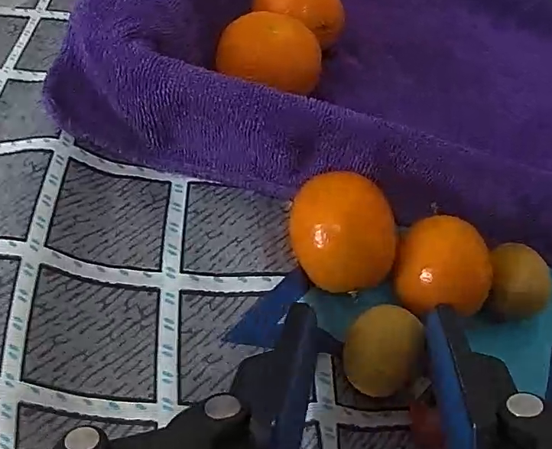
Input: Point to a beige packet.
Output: Not in view
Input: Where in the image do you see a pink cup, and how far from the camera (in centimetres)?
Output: No pink cup in this image
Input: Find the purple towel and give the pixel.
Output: column 456, row 95
